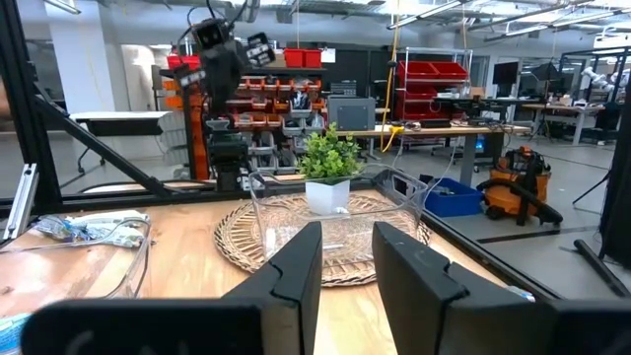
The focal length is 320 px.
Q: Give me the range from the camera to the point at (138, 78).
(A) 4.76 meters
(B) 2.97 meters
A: A
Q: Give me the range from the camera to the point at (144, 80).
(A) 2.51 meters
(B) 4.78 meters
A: B
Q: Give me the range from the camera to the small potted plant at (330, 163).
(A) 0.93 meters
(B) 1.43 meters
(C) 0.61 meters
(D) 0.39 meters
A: C
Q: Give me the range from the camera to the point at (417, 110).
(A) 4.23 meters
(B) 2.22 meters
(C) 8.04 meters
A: A
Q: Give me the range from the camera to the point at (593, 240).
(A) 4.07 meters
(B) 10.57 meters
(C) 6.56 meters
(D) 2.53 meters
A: D
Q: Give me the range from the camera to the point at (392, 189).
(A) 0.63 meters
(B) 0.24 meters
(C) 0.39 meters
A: A
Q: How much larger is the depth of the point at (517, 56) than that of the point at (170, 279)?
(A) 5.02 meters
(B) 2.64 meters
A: A
